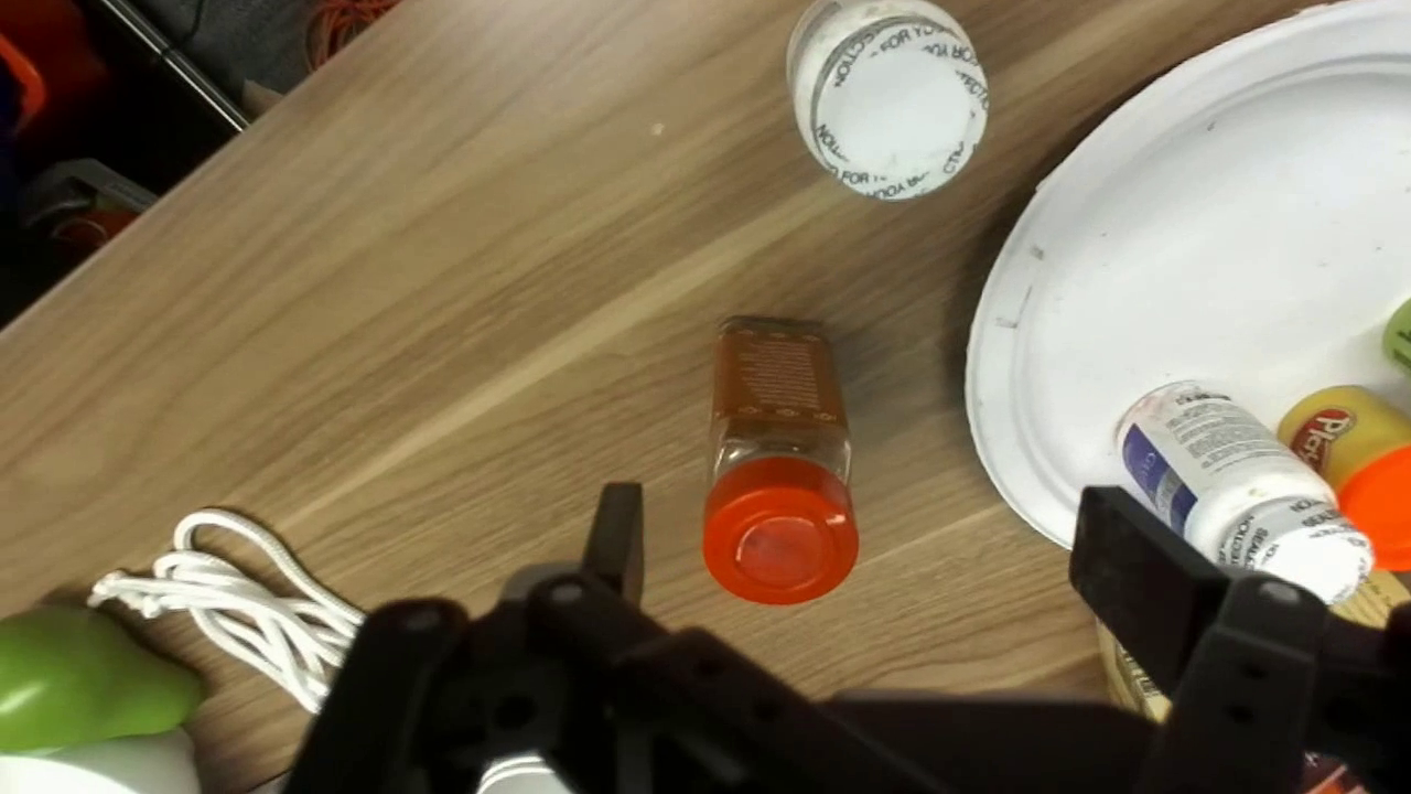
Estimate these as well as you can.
| true distance the red-lidded jar located at <781, 527> to the white bottle located at <1237, 494> | 16 cm |
| camera depth of the white bottle located at <1237, 494> | 26 cm |
| the red-lidded jar camera range | 22 cm |
| width of the red-lidded jar | 4 cm |
